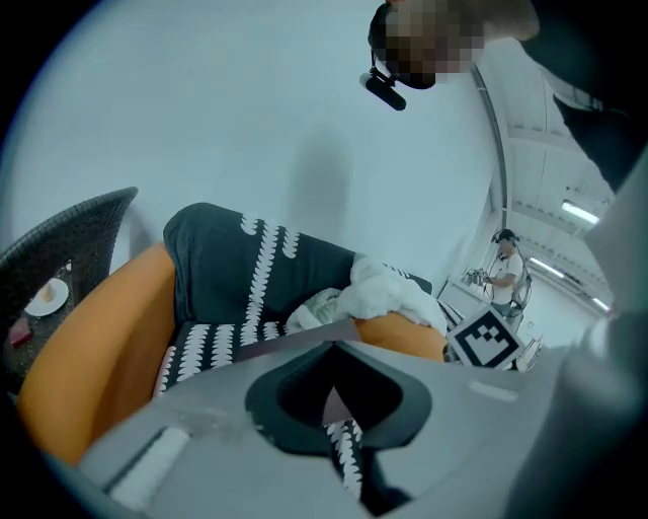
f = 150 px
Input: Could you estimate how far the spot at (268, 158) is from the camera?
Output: Approx. 37.3 cm.
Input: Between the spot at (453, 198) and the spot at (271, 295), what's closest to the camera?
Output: The spot at (271, 295).
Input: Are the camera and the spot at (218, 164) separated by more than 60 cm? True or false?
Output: False.
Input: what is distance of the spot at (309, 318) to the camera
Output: Approx. 41.1 cm.
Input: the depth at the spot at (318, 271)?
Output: Approx. 49.7 cm.
